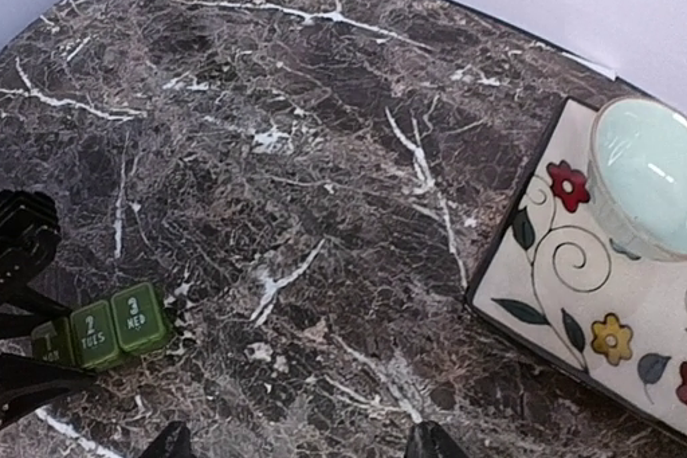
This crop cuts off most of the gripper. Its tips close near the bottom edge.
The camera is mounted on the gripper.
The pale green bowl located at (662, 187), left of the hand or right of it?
right

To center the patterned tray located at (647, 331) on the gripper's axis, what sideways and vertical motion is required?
right: 0.22 metres, down: 0.08 metres

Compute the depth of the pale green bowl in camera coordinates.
0.25 metres

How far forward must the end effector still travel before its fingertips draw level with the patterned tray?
0.12 metres

